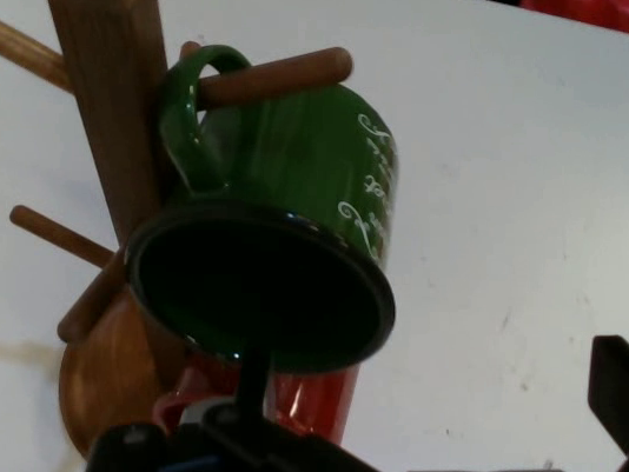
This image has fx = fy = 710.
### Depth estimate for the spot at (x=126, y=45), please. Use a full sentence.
The camera's distance to the spot at (x=126, y=45) comes out to 17.8 centimetres.

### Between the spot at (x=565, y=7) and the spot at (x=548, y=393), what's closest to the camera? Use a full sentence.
The spot at (x=565, y=7) and the spot at (x=548, y=393) differ in depth, and the closer of them is the spot at (x=548, y=393).

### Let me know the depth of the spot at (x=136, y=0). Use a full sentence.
From the lens, the spot at (x=136, y=0) is about 17.1 centimetres away.

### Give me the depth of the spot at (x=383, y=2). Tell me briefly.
The spot at (x=383, y=2) is at a depth of 65.8 centimetres.

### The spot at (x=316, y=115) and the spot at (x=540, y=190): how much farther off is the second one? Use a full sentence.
The depth gap between the spot at (x=316, y=115) and the farther spot at (x=540, y=190) is 31.6 centimetres.

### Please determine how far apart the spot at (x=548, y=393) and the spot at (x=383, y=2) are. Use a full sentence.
The actual distance between the spot at (x=548, y=393) and the spot at (x=383, y=2) is close to 37.9 centimetres.

